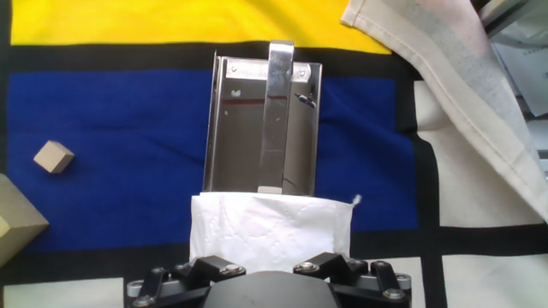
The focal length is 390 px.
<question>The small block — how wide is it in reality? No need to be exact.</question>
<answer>My estimate is 24 millimetres.</answer>
